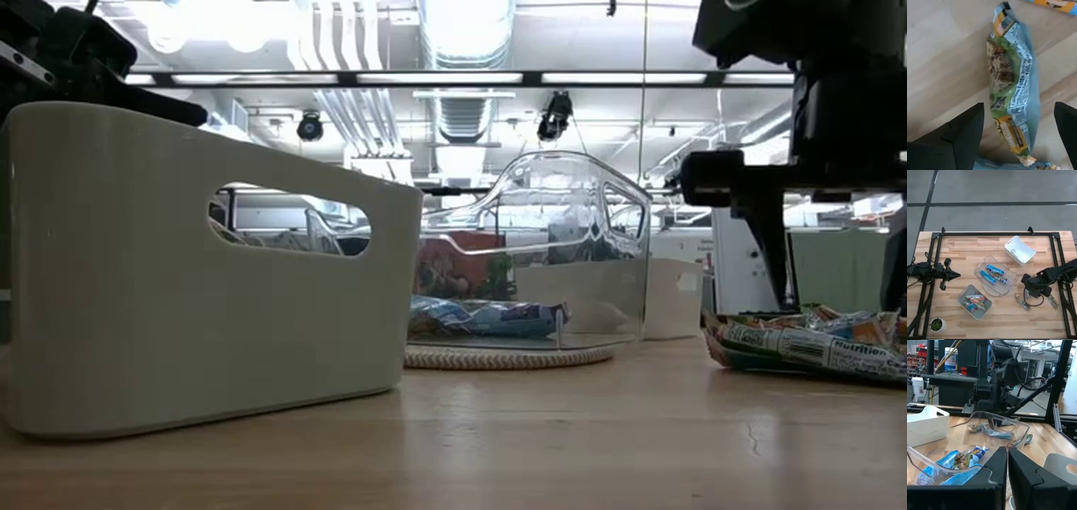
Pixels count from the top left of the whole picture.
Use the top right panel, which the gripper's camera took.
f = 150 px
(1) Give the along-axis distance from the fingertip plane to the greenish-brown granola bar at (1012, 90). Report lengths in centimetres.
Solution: 1.0 centimetres
